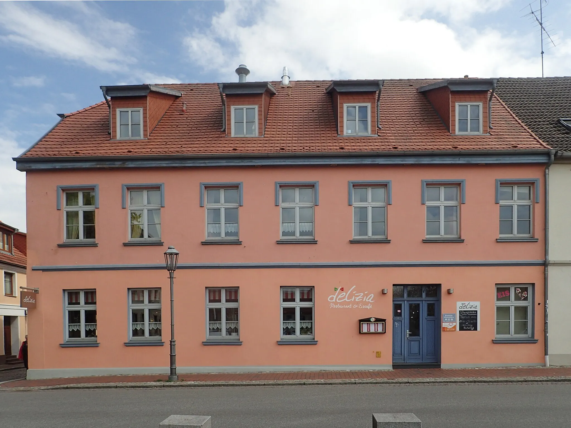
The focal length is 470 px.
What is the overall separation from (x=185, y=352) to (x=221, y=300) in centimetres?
185

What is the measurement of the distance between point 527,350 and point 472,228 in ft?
12.8

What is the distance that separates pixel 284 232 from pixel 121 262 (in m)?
5.02

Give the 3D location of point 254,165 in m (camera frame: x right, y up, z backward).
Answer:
(-0.92, 1.45, -14.05)

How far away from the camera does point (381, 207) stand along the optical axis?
1423 centimetres

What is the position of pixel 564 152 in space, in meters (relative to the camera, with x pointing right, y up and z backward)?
(8.25, 1.81, -13.77)

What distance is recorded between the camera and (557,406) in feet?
31.9

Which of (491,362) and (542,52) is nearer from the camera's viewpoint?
(491,362)

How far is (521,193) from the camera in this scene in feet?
46.6

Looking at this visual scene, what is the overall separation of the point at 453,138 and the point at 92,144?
1127 cm

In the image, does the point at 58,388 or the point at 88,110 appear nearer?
the point at 58,388

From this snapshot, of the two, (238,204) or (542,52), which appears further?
(542,52)

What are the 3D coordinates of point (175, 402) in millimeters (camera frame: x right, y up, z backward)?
(-2480, -4253, -10508)

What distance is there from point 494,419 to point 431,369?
499 cm

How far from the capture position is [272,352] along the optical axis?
13836 millimetres

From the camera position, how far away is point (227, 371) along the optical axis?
45.3 ft

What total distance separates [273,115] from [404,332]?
8.18 metres

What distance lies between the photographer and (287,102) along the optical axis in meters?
16.5

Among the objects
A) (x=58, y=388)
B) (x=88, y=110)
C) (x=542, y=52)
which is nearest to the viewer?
(x=58, y=388)

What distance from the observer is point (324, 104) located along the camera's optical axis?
53.1 ft

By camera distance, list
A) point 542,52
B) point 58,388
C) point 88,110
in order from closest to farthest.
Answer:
point 58,388, point 88,110, point 542,52

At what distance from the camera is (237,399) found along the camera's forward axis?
10.8 metres

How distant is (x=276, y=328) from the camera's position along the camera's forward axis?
13.9 metres
